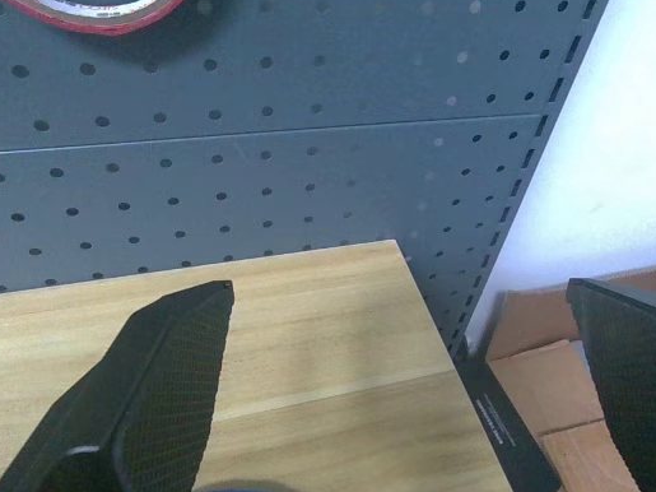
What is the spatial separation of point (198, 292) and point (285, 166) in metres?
0.190

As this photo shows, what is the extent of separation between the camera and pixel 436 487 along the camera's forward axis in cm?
22.0

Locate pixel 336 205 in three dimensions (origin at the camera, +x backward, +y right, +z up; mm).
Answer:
(-307, 6, 24)

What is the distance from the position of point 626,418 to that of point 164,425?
0.075 metres

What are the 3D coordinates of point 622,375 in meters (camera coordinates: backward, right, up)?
(-0.083, 0.050, -0.022)

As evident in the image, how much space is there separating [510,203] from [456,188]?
0.054 m

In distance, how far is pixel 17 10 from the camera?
19.1 cm

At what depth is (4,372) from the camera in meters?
0.253

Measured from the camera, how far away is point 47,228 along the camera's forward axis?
26.6 cm

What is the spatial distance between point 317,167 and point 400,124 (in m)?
0.051

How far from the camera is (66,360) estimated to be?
26.1cm

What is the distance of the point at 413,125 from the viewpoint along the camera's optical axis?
0.908 feet

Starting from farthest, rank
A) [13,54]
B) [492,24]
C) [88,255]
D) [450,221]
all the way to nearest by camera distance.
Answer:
[450,221], [88,255], [492,24], [13,54]

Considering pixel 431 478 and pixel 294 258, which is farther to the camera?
pixel 294 258

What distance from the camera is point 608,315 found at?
0.088m

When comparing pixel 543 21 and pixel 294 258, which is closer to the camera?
pixel 543 21

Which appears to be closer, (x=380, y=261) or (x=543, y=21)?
(x=543, y=21)

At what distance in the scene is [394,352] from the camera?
27.3 centimetres

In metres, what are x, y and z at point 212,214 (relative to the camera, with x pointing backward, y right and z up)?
(-0.287, -0.065, 0.018)

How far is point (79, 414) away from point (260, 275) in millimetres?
246

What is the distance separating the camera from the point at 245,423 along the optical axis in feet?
0.778

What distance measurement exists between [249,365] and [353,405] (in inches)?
2.27

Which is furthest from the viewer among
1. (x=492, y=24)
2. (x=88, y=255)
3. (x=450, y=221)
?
(x=450, y=221)
